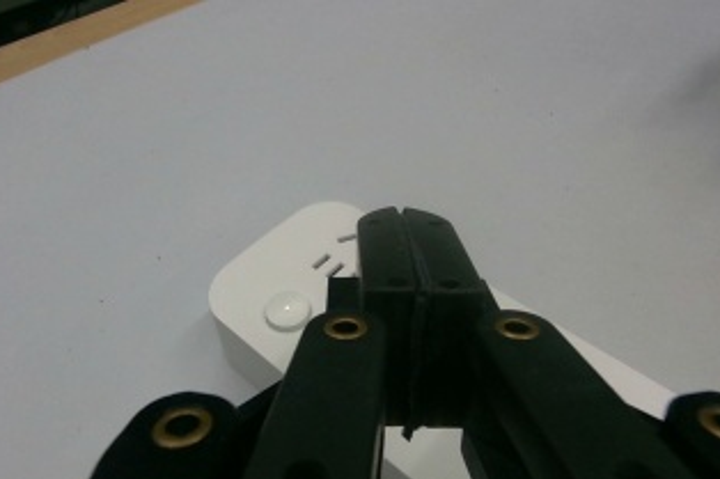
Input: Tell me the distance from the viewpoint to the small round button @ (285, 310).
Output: Approx. 16.0 centimetres.
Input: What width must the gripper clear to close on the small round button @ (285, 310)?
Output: Approx. 1.5 centimetres.
